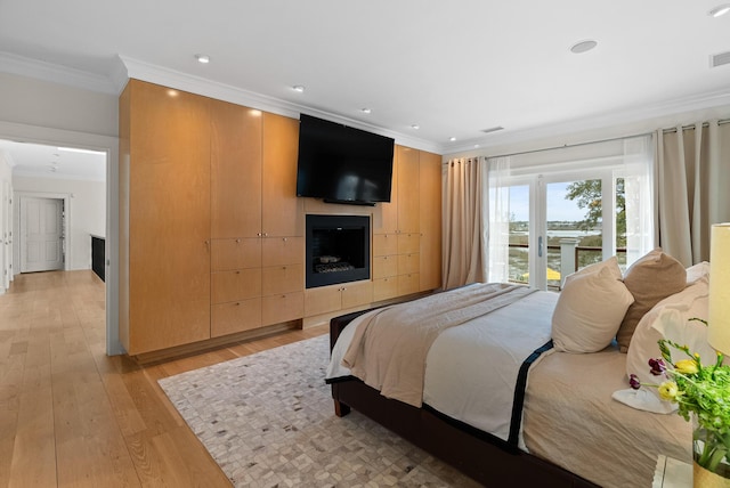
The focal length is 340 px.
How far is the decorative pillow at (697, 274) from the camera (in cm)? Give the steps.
Edge pixels: (686, 277), (709, 267)
Physical span ≈ 15.2 cm
Span in the image = √((709 − 686)² + (277 − 267)²) = 25 px
Distance = focal length × physical span / span in the image = 340 × 15.2 / 25 = 206.7 cm
